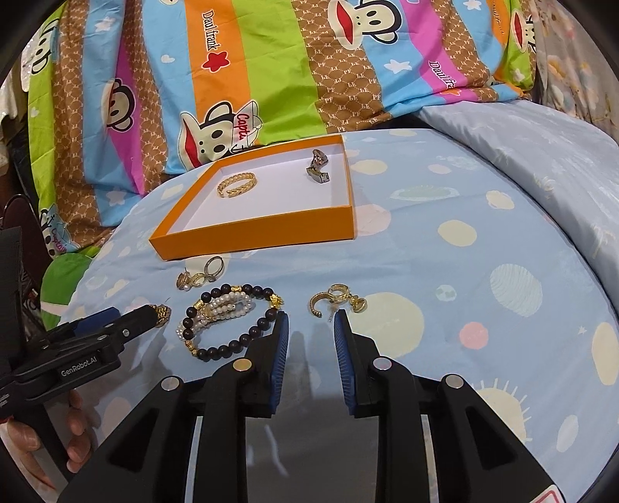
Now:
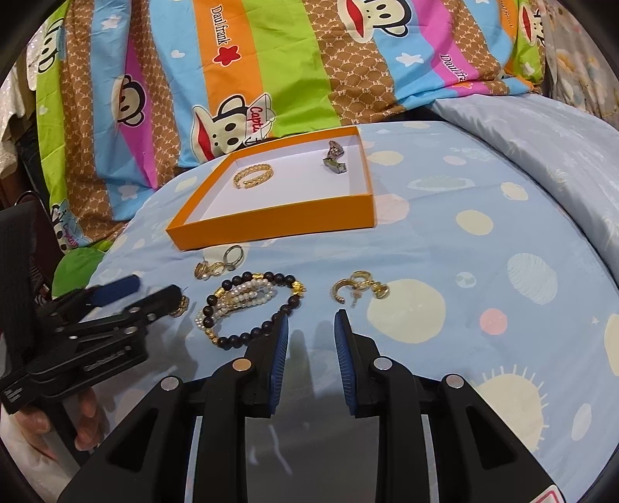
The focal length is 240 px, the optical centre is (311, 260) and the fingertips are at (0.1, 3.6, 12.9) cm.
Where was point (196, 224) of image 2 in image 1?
[179, 234]
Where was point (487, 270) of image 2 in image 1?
[469, 282]
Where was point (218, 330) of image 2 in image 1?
[198, 342]
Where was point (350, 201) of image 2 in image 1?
[331, 212]
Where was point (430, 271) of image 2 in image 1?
[409, 285]
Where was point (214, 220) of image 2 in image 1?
[197, 231]
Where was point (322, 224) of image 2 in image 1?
[303, 236]
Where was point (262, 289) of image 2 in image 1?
[240, 301]
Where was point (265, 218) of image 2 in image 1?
[247, 228]
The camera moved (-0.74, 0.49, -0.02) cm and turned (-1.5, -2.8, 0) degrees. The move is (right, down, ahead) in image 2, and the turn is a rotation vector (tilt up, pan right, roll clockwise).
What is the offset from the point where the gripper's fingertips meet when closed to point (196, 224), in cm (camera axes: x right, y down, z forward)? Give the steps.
Same point in image 1: (179, 234)
Lens distortion: too large to triangulate
Estimated depth ≈ 20.8 cm
Right of the camera ≈ -10.9 cm
Down from the camera ≈ -3.4 cm
Offset = (right, down, depth) - fingertips = (-10.9, -3.4, 20.8) - (0.1, 3.6, 12.9) = (-11.0, -7.0, 7.9) cm
Between the fingers? no
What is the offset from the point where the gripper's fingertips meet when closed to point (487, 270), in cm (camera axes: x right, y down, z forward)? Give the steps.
Same point in image 1: (469, 282)
Lens distortion: too large to triangulate
Estimated depth ≈ 13.3 cm
Right of the camera ≈ 12.2 cm
Down from the camera ≈ 0.7 cm
Offset = (right, down, depth) - fingertips = (12.2, 0.7, 13.3) - (0.1, 3.6, 12.9) = (12.1, -2.9, 0.4) cm
Between the fingers? no
